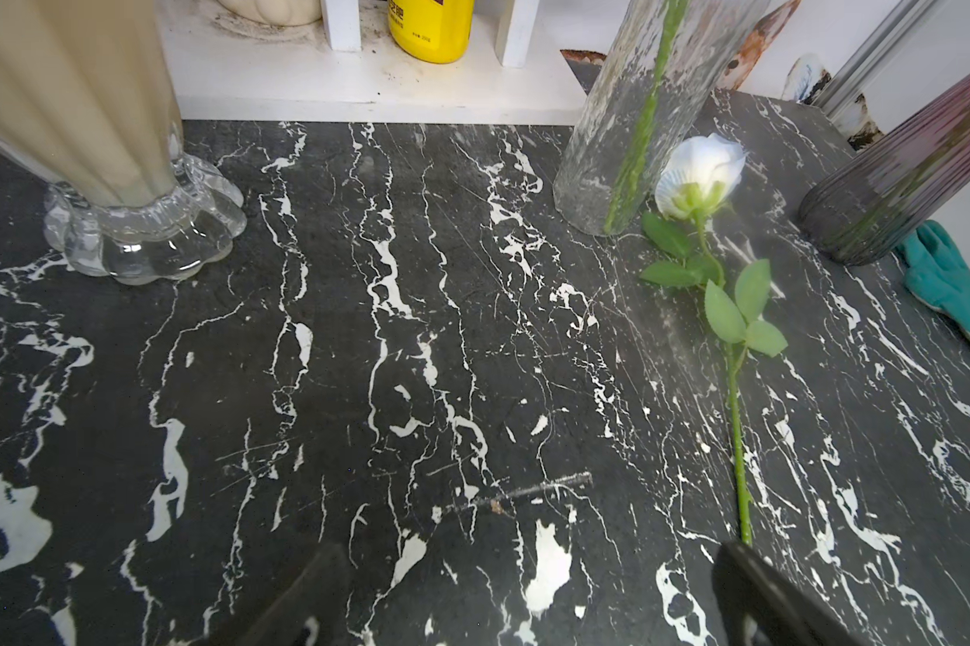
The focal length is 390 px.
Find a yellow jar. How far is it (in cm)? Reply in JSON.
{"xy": [430, 25], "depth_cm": 33.5}
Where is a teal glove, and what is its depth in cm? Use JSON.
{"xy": [939, 280], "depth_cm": 44.5}
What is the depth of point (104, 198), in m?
0.192
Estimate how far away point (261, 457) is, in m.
0.198
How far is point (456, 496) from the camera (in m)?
0.216
